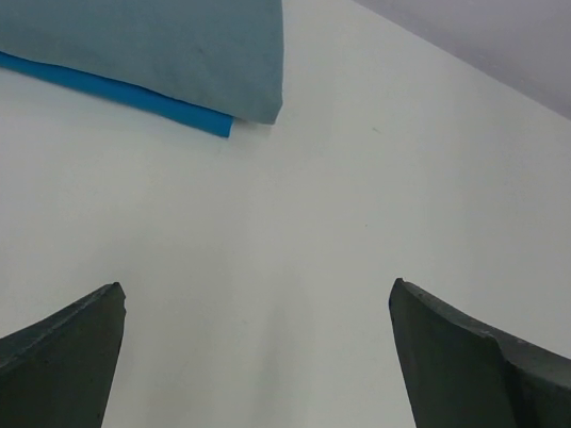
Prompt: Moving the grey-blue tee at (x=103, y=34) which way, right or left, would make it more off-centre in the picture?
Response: left

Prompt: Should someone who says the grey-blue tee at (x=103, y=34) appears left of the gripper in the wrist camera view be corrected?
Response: no

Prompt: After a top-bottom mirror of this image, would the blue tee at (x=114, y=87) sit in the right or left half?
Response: left

